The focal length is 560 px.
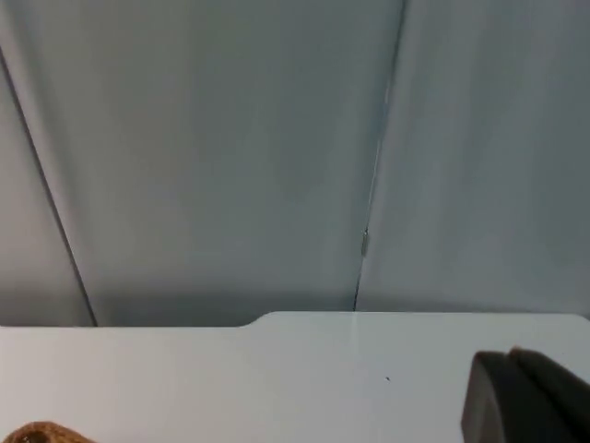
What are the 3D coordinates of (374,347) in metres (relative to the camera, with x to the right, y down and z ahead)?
(0.112, 0.153, 0.784)

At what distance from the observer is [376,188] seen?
704 millimetres

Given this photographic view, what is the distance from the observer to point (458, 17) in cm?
55.6

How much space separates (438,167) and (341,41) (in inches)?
7.90

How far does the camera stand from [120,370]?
0.738m

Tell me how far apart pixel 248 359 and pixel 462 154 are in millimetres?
381

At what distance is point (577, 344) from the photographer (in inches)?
31.75

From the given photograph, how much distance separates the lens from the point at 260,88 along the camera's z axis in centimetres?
61.0

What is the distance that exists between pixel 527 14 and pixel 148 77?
1.277 ft

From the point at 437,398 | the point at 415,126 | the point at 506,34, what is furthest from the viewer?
the point at 437,398

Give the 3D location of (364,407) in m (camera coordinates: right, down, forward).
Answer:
(0.090, 0.216, 0.716)

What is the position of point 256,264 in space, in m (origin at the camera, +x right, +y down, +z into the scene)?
(-0.053, 0.038, 0.801)

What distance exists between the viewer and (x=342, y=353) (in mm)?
775

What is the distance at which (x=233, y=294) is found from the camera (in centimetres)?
84.6

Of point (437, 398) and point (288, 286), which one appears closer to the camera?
point (437, 398)

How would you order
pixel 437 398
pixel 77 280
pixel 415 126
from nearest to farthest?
pixel 415 126, pixel 437 398, pixel 77 280

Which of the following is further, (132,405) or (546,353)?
(546,353)

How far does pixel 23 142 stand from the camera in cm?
66.4

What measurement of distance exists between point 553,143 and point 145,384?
57.6 cm

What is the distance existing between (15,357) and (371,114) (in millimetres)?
552

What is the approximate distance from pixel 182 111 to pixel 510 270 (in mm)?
498

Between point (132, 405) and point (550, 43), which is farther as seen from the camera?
point (132, 405)

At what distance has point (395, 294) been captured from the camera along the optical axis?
33.04 inches
